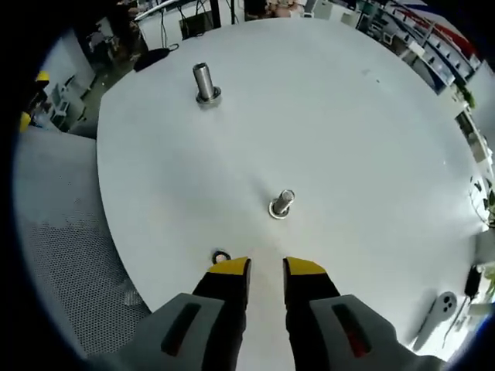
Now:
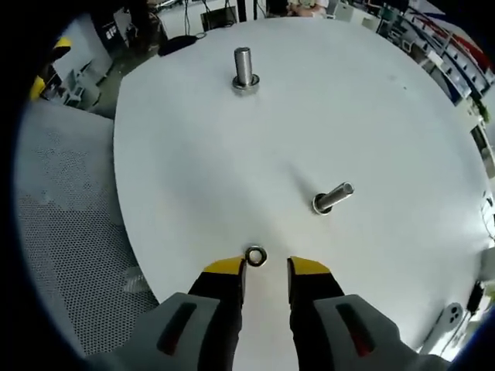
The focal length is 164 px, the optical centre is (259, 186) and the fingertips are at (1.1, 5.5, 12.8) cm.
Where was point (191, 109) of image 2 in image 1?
[160, 126]
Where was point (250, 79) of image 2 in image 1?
[212, 92]
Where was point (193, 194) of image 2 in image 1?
[166, 206]
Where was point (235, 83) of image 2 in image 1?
[198, 97]
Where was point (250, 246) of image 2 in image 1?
[217, 251]
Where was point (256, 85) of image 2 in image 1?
[218, 97]
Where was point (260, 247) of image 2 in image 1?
[225, 251]
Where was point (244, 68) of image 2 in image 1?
[203, 83]
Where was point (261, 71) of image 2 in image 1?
[225, 81]
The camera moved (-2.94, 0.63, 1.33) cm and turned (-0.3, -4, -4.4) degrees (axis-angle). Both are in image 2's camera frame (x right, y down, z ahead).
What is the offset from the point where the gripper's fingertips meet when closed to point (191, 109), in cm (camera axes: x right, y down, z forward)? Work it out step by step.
Same point in image 1: (160, 126)
Lens distortion: too large to triangulate
Depth ≈ 19.2 cm
Right of the camera ≈ -9.3 cm
Down from the camera ≈ -10.5 cm
Offset = (right, down, depth) - fingertips = (-9.3, -10.5, 19.2) - (1.1, 5.5, 12.8) = (-10.4, -16.0, 6.4) cm
Would closing now pinch that exact spot? no
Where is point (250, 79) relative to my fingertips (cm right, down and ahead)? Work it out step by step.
Same point in image 1: (212, 92)
Lens distortion: too large to triangulate
Depth ≈ 17.5 cm
Right of the camera ≈ -1.1 cm
Down from the camera ≈ -13.5 cm
Offset = (right, down, depth) - fingertips = (-1.1, -13.5, 17.5) - (1.1, 5.5, 12.8) = (-2.2, -19.0, 4.7) cm
Would closing now pinch that exact spot? no
